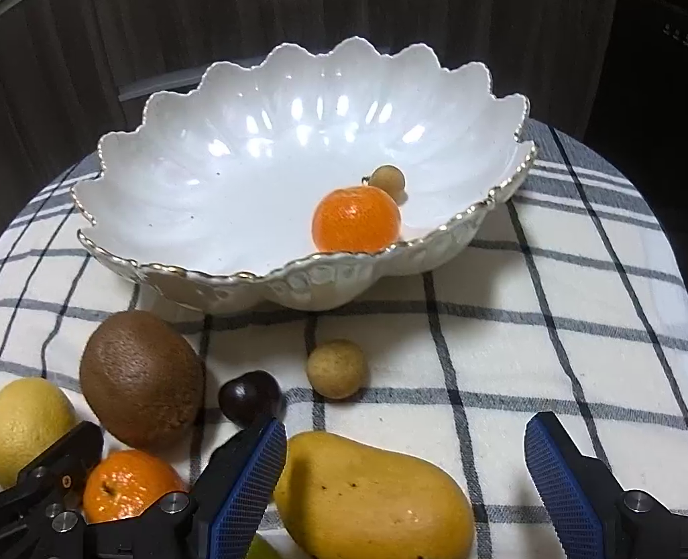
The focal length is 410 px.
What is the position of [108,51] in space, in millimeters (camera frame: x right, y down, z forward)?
(-517, -484, 678)

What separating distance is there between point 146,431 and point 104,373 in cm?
3.0

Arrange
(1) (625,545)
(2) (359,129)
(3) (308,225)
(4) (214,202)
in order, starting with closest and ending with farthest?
(1) (625,545)
(3) (308,225)
(4) (214,202)
(2) (359,129)

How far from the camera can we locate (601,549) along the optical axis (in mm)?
53

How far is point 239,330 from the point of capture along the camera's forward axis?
0.213 meters

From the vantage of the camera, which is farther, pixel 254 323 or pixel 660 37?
pixel 660 37

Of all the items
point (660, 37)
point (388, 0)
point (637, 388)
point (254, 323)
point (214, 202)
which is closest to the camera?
point (637, 388)

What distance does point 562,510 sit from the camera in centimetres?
7.4

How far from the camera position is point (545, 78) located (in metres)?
0.671

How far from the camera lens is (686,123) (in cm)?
38.3

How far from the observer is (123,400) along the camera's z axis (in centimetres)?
14.4

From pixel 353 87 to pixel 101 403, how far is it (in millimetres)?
300

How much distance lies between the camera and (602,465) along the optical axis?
0.074 metres

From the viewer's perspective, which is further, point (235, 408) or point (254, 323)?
point (254, 323)

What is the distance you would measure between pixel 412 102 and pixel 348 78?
65 millimetres

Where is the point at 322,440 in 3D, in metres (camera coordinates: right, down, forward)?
(-0.009, 0.058, 0.142)

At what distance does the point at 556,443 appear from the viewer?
0.283 feet

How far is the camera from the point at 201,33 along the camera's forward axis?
2.186 ft

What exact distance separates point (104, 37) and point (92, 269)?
71.6cm

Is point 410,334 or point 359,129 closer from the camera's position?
point 410,334

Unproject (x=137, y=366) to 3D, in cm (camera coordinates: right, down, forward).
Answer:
(-8.4, 3.3, 15.0)

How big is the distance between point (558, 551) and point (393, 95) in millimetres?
328

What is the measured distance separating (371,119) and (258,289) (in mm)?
220
